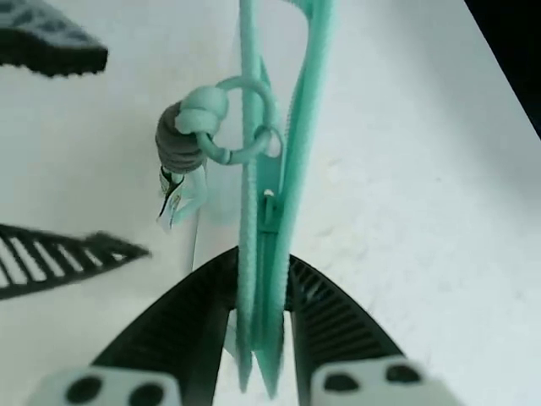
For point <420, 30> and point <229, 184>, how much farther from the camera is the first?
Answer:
5.5 centimeters
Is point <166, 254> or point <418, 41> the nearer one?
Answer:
Point <166, 254>
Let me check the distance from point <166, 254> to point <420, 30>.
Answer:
29.9 centimeters
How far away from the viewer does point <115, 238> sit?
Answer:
27.3 centimeters
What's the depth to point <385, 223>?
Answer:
33.2 centimeters
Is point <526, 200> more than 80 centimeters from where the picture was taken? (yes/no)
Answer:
No
